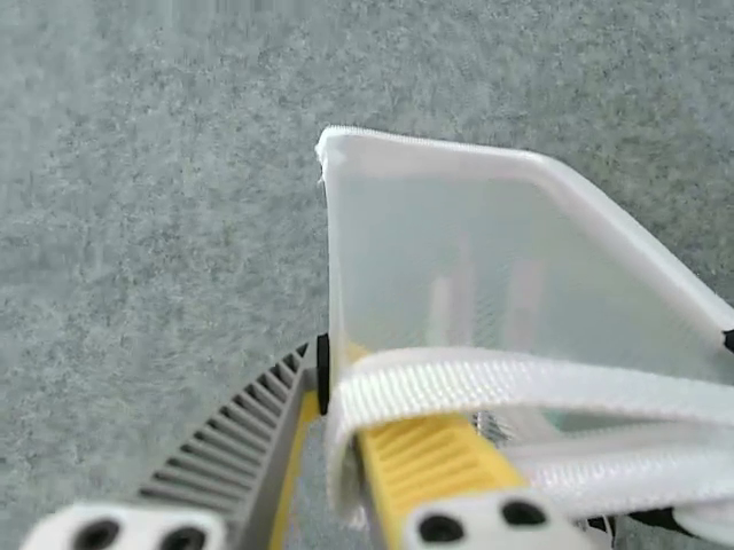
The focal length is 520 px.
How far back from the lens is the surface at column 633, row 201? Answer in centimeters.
28.5 centimeters

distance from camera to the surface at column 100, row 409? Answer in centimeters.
25.3 centimeters

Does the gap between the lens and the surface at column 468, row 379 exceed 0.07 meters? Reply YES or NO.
YES

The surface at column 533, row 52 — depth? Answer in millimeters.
298 millimeters

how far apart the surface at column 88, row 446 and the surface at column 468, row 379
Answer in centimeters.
22.1 centimeters

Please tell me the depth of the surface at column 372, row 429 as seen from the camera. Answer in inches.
3.9 inches

